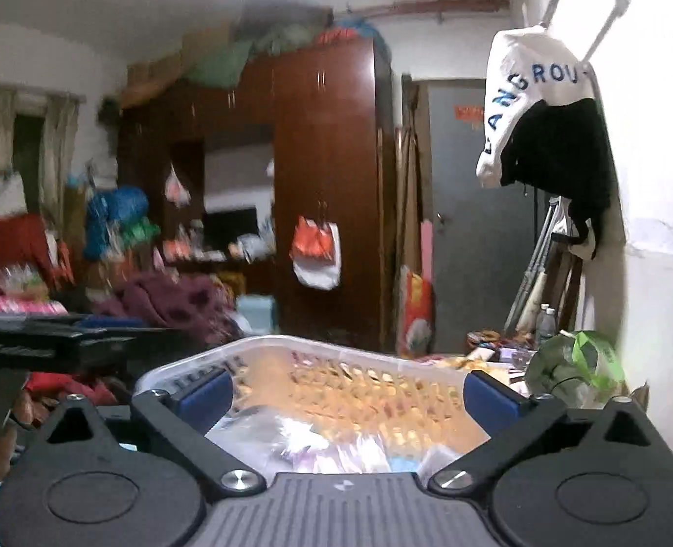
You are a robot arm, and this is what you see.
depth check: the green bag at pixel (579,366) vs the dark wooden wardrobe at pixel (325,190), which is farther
The dark wooden wardrobe.
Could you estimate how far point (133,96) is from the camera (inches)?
117.4 in.
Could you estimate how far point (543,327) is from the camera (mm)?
1343 mm.
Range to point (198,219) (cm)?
328.5 cm.
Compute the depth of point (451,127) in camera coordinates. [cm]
242.1 cm.
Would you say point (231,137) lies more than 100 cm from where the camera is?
Yes.
